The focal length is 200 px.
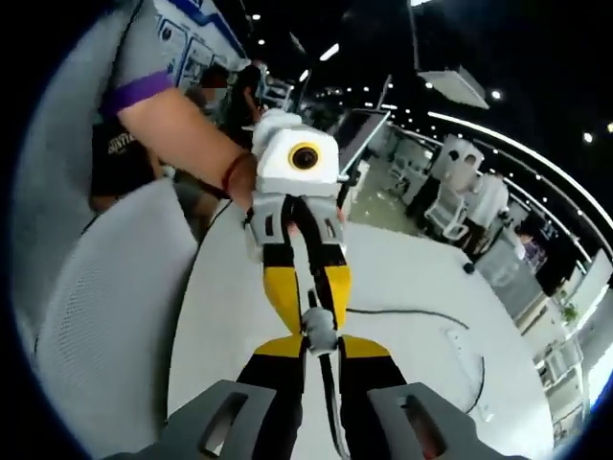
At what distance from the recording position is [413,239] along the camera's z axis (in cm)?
78.6

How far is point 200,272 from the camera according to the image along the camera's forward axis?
0.327 m

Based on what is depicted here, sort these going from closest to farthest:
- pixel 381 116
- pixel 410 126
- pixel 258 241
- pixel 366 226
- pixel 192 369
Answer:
1. pixel 258 241
2. pixel 192 369
3. pixel 381 116
4. pixel 366 226
5. pixel 410 126

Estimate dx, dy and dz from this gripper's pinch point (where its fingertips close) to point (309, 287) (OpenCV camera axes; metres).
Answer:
(-0.015, 0.035, 0.270)

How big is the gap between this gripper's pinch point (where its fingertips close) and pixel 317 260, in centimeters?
5.7

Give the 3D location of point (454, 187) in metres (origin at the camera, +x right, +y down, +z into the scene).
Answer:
(2.013, -0.747, 2.369)

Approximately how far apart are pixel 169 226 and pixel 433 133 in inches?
213.04

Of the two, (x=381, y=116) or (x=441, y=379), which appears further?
(x=381, y=116)

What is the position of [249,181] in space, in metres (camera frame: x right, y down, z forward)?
(-0.076, -0.066, 0.219)

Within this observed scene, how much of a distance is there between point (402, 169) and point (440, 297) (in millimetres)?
4373

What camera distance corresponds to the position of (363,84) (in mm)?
3595

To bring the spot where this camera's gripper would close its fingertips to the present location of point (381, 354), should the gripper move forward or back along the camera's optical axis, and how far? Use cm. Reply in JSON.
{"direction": "back", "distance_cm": 4.4}

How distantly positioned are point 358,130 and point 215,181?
524mm

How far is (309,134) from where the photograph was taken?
0.152 metres

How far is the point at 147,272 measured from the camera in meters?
0.221

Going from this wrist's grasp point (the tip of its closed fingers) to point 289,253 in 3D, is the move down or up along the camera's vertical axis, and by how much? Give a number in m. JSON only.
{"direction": "up", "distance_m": 0.051}

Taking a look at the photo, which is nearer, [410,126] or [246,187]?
[246,187]

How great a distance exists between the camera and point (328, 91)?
3.691 meters

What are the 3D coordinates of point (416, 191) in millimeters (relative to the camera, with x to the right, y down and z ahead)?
(2158, -1023, 3883)

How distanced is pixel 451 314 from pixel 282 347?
22.96 inches

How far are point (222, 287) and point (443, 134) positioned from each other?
17.754 feet

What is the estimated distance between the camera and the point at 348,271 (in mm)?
154

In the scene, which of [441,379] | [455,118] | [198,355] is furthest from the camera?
[455,118]

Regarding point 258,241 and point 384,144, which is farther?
point 384,144

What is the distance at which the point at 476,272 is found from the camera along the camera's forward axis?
79.1 cm

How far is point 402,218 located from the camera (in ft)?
10.590

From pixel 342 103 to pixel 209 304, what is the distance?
4.853m
